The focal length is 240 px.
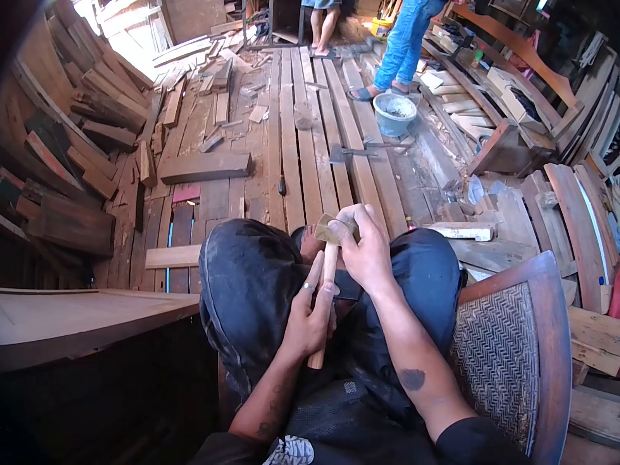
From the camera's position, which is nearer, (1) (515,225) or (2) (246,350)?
(2) (246,350)

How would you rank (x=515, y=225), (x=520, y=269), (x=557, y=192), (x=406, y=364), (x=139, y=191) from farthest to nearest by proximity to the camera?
1. (x=139, y=191)
2. (x=515, y=225)
3. (x=557, y=192)
4. (x=406, y=364)
5. (x=520, y=269)

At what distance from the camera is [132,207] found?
116.1cm

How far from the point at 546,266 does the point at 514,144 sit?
1338 millimetres

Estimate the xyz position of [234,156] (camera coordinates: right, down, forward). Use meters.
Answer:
(-0.436, -0.428, 1.259)

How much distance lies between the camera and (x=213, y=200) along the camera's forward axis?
124.2 centimetres

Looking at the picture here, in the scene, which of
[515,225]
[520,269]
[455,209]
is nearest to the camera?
[520,269]

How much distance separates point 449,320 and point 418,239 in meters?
0.16

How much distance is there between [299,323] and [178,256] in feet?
3.30

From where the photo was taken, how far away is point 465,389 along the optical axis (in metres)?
0.31

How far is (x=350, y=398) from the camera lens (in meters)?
0.34

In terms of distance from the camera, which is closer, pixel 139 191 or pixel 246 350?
pixel 246 350

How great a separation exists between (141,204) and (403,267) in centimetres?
154.7

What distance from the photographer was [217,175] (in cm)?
127.8

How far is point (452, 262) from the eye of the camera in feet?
1.23

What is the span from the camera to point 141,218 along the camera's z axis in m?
1.21

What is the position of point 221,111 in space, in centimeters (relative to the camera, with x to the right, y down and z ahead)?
(-67.6, -88.0, 152.1)

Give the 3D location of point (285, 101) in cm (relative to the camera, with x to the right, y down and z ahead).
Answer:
(-17.6, -83.6, 137.0)

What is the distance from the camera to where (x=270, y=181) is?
1133 millimetres

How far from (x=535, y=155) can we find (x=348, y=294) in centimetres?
174.9

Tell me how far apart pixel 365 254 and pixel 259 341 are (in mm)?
216

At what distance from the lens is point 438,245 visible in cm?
37.9

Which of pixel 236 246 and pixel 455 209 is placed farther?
pixel 455 209
